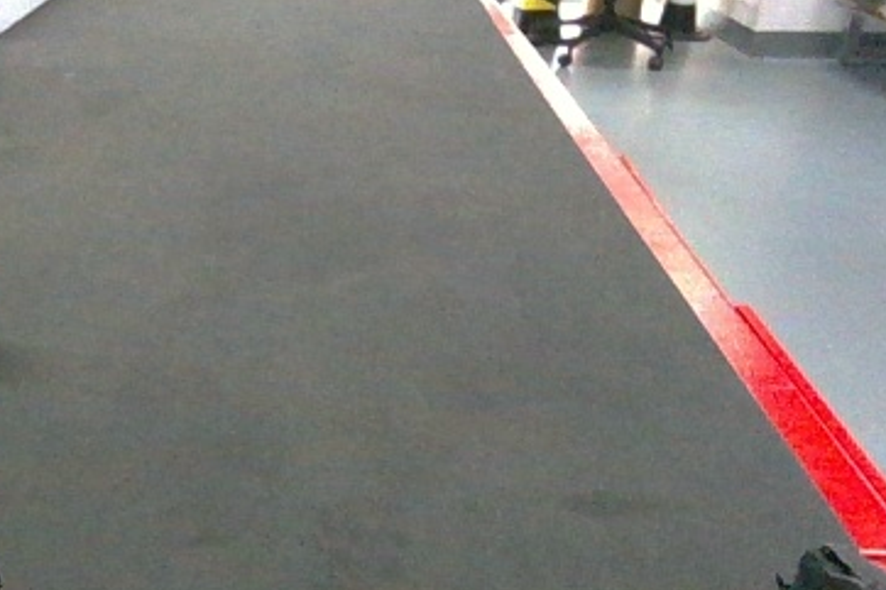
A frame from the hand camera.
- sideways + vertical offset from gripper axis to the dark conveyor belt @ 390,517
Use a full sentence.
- To line the gripper up with the dark conveyor belt @ 390,517 in its own frame, it should move 1.1 in to the right and 8.4 in down.
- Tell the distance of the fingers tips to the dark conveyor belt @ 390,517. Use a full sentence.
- The Euclidean distance from the gripper fingertips to the dark conveyor belt @ 390,517 is 13.6 in.
